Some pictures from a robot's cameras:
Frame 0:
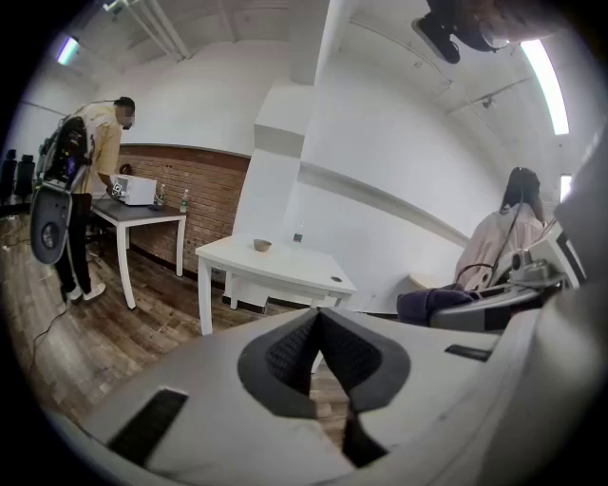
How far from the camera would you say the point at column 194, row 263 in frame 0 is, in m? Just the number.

1.32

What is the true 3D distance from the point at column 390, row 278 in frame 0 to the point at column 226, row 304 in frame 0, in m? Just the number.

1.85

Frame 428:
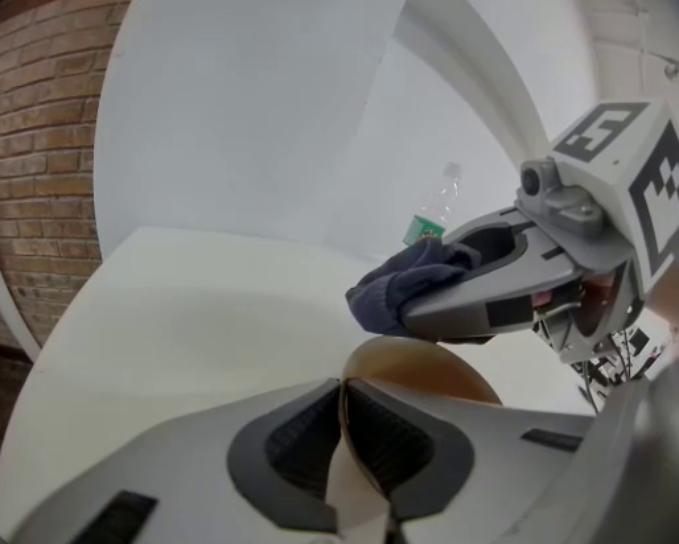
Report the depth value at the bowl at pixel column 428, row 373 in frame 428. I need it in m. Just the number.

0.13

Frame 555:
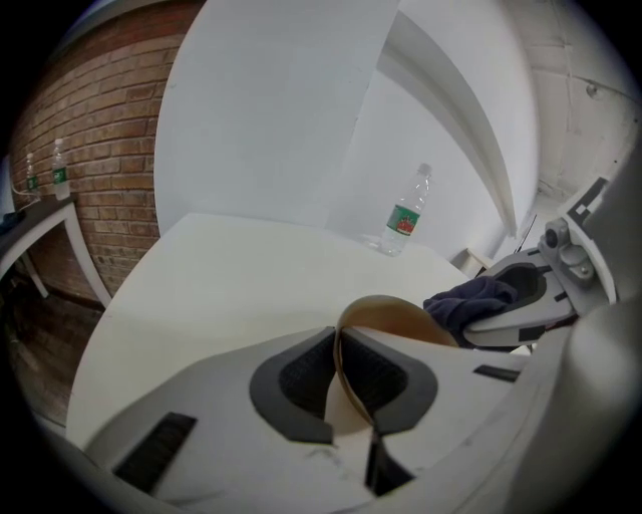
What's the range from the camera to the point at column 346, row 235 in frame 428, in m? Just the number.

0.44

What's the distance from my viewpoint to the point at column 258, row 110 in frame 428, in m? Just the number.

0.23

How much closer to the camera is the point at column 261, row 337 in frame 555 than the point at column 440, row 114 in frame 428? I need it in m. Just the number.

0.29

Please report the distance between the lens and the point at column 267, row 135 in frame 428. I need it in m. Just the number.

0.26

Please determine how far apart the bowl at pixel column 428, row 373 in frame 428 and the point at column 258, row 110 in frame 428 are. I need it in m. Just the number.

0.38

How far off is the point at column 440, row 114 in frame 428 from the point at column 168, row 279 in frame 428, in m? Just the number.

0.66

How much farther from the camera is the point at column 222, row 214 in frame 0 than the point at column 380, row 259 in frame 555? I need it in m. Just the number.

0.93

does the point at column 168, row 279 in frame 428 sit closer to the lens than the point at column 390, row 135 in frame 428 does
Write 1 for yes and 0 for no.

1

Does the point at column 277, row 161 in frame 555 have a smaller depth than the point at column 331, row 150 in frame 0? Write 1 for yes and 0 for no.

1

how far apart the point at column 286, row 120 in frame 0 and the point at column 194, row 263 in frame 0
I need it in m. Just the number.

1.67

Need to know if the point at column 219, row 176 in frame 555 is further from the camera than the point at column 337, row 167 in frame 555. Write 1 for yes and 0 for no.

0

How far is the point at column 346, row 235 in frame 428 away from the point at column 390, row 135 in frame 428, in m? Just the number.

0.25

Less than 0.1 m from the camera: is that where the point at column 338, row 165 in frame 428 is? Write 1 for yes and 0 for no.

0

